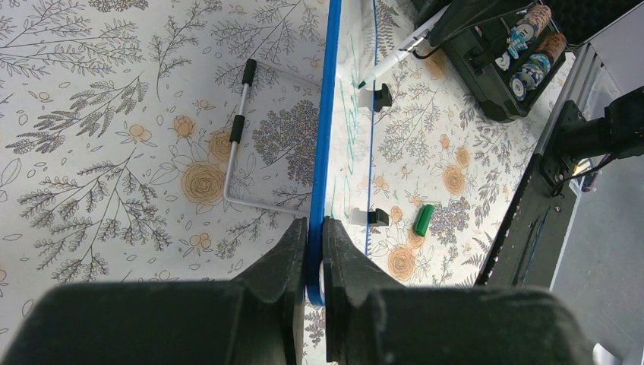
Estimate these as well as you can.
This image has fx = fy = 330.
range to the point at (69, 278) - 24 centimeters
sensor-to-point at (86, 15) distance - 28 centimeters
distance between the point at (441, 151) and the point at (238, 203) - 29 centimeters
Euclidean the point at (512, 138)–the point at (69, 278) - 60 centimeters
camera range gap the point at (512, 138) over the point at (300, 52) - 16 centimeters
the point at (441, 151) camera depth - 45 centimeters
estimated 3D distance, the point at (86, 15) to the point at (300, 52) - 20 centimeters
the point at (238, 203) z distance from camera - 31 centimeters
